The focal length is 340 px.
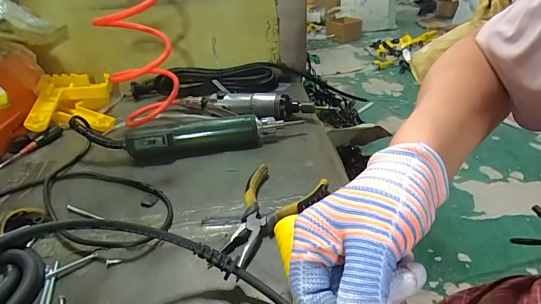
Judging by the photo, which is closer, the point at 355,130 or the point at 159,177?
the point at 159,177

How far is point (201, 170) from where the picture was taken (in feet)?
1.47

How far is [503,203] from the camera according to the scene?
162.0cm

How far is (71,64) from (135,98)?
0.13 m

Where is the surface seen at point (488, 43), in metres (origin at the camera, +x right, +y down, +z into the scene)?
(0.188, -0.093, 0.290)

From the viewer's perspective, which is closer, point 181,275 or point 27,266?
point 27,266

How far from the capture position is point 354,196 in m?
0.20

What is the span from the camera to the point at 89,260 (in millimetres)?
322

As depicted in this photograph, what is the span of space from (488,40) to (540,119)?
7.9cm

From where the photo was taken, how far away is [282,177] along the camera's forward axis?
42.0 centimetres

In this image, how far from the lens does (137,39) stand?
0.66m

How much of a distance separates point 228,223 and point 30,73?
0.46 meters

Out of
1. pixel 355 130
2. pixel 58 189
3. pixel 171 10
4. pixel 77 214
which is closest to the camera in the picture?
pixel 77 214

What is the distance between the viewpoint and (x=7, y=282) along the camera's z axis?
0.18 metres

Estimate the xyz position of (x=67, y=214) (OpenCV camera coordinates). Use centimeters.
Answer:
(-23.1, 7.1, 38.5)

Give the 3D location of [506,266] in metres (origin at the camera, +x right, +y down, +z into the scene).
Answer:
(0.866, 0.419, 1.239)

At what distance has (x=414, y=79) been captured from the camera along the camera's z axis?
262.0cm

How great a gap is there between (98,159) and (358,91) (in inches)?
86.17

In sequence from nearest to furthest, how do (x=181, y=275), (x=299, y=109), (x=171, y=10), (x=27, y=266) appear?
(x=27, y=266), (x=181, y=275), (x=299, y=109), (x=171, y=10)

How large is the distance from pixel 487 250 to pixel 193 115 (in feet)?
4.17

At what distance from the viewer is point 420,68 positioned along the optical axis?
2.60 meters

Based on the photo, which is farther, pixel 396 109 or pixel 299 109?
pixel 396 109

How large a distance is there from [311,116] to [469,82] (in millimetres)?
285
